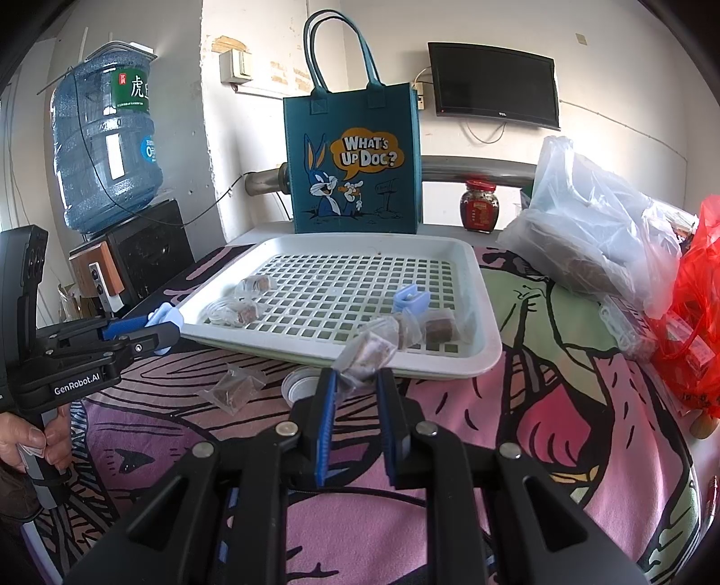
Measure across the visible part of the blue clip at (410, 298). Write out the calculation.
Actual size ~ 3.5 cm
Edge pixels: (393, 296), (430, 301)
Apparent size = sqrt((430 - 393)**2 + (301 - 296)**2) = 37 px
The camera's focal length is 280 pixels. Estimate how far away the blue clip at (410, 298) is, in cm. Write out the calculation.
Distance from the camera = focal length * actual size / apparent size = 280 * 3.5 / 37 = 26.5 cm
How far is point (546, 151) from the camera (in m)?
0.276
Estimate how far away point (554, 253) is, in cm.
29.6
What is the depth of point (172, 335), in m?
0.172
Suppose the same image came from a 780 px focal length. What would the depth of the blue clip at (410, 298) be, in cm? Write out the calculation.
Distance from the camera = focal length * actual size / apparent size = 780 * 3.5 / 37 = 73.8 cm
